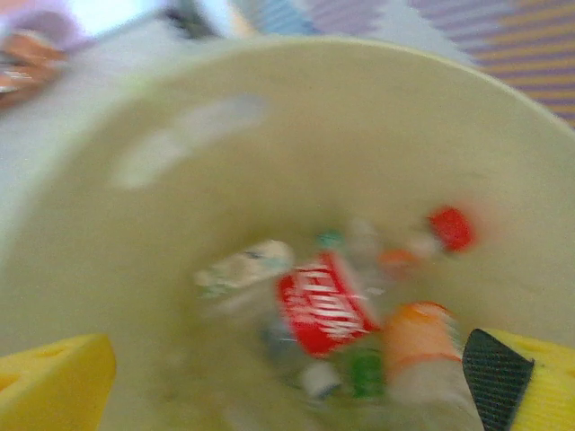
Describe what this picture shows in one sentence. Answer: A blurry view down into a cream container with several small bottles and other items at the bottom, with yellow gripper fingers at the lower edges.
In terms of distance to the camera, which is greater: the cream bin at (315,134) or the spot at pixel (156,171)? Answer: cream bin at (315,134)
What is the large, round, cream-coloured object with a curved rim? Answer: A bin or bucket
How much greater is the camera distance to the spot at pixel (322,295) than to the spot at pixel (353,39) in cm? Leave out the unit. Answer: 4.9
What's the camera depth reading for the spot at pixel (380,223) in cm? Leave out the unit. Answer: 27.0
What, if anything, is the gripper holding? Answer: The gripper isn't holding anything.
